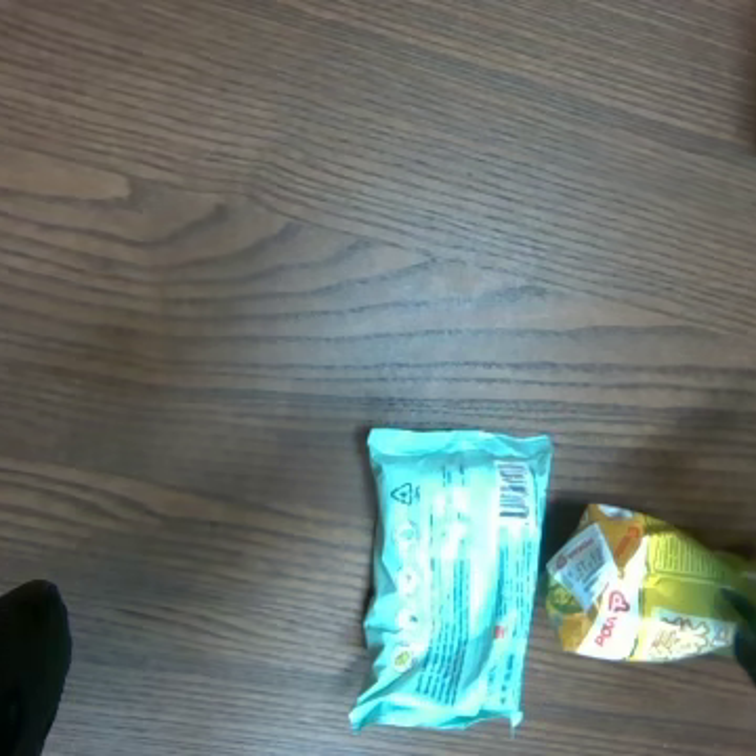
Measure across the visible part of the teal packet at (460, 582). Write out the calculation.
True span ~ 6.9 cm
Edges: (373, 577), (535, 588)
Apparent span = sqrt((535 - 373)**2 + (588 - 577)**2) = 162 px
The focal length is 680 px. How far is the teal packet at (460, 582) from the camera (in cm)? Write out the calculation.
Distance from the camera = focal length * true span / apparent span = 680 * 6.9 / 162 = 29.0 cm
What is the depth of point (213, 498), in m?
0.293
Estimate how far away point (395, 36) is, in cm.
30.1
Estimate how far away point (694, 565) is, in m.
0.279
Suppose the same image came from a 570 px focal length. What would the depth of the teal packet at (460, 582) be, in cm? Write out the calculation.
Distance from the camera = focal length * true span / apparent span = 570 * 6.9 / 162 = 24.3 cm
